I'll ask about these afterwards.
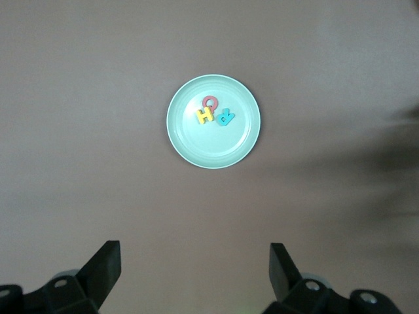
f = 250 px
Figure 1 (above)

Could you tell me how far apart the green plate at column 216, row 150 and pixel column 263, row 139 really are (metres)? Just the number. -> 0.106
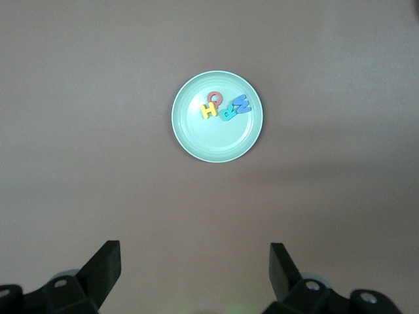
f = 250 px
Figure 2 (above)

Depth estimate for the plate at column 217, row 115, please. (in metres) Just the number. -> 0.574
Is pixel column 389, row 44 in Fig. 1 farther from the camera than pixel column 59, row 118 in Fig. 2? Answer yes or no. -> no
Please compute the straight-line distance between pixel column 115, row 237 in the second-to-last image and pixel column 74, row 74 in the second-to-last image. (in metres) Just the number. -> 0.395
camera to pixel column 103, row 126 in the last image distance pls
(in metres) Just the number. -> 0.595
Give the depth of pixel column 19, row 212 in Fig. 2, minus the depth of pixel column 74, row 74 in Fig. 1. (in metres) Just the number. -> 0.091
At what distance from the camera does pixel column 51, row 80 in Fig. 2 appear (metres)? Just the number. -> 0.578
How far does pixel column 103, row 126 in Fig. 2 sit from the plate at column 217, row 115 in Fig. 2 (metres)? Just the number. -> 0.270
